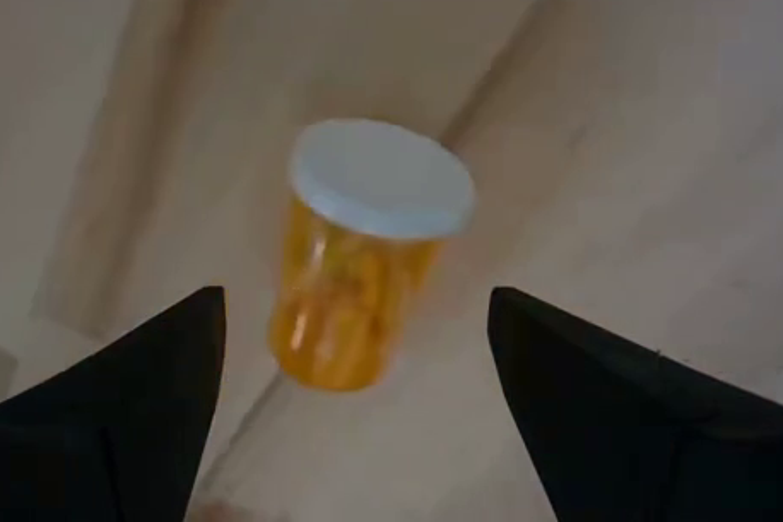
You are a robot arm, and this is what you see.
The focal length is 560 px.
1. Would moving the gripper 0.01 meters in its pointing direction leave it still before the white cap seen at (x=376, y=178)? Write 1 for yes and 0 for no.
1
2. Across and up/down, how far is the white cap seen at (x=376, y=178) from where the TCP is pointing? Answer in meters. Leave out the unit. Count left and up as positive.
+0.00, +0.02
